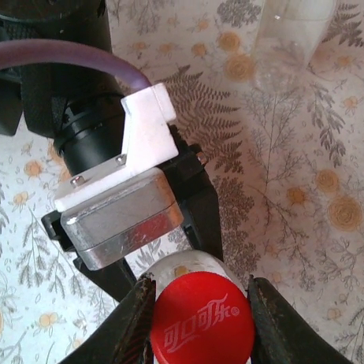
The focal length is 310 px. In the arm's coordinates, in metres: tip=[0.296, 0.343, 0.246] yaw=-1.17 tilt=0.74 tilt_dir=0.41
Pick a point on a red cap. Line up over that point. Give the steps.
Red cap: pixel (202, 333)
Going straight down, the gripper lands at: (200, 294)
Offset right in the picture ≈ 0.001 m
Offset up in the picture ≈ -0.009 m
Picture right, in the arm's axes = (cos(yaw), sin(yaw)) = (cos(-1.17), sin(-1.17)) = (0.390, -0.921)
Picture up, in the arm's axes = (-sin(yaw), cos(yaw)) = (0.921, 0.390)
Move = offset right * picture right + offset up * picture up = 0.001 * (0.390, -0.921) + (-0.009) * (0.921, 0.390) = (-0.008, -0.004) m
Goal = tip + move = (0.296, 0.343) + (-0.008, -0.004) = (0.288, 0.339) m
Length of the move = sqrt((-0.008)^2 + (-0.004)^2) = 0.009 m
Lined up already (within 0.02 m)? 0.009 < 0.02, so yes
